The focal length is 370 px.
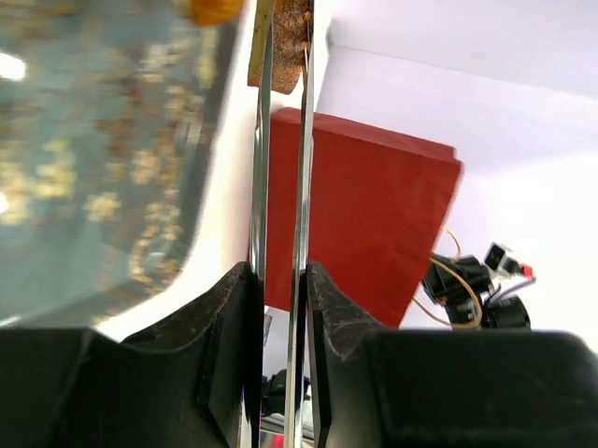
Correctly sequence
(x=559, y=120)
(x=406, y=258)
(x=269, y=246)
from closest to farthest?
(x=406, y=258) < (x=269, y=246) < (x=559, y=120)

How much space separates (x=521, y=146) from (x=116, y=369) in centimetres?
103.8

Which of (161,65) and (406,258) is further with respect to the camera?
(406,258)

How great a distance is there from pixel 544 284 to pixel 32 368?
110.3 cm

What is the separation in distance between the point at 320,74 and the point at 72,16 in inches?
31.43

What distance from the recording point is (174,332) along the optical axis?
77 millimetres

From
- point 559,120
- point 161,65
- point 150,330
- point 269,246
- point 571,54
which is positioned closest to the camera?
point 150,330

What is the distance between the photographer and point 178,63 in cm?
24.2

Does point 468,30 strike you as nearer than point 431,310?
Yes

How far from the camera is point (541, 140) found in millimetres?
869

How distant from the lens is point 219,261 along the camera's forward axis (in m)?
0.465

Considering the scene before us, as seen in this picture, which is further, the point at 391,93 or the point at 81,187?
the point at 391,93

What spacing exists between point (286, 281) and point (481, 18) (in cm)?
58.6

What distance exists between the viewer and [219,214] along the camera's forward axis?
41.9cm

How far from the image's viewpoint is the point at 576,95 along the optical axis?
0.843m

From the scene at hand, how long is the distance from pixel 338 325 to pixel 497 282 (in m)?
0.642

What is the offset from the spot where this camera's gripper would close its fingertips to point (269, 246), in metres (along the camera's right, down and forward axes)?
(-0.029, 0.013, 0.424)

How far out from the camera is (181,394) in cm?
5.8

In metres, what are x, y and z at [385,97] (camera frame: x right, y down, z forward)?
(0.236, -0.329, 0.923)

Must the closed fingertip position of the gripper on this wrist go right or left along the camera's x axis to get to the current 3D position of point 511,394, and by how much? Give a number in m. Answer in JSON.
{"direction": "right", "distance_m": 0.024}

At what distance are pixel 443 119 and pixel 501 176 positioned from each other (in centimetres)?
20.0

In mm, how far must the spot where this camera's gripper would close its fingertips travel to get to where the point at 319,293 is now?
46

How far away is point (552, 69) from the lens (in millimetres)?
768

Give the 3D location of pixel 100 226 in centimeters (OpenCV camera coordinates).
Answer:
(-11.0, -0.1, 21.0)

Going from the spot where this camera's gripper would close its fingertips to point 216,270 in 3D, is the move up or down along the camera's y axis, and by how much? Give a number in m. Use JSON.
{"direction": "down", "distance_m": 0.037}

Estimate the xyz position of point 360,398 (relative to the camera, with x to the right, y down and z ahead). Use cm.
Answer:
(0.8, 2.0, 4.4)

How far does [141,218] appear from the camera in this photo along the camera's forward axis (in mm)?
252
